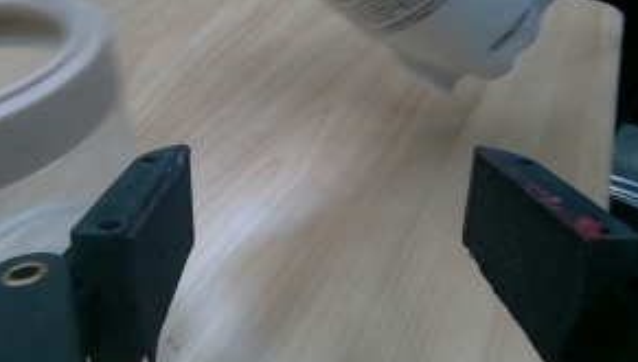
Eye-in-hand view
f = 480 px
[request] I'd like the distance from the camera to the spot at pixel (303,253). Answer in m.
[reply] 0.181
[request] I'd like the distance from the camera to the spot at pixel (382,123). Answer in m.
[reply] 0.242
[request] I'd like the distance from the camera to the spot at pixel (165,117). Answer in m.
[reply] 0.240
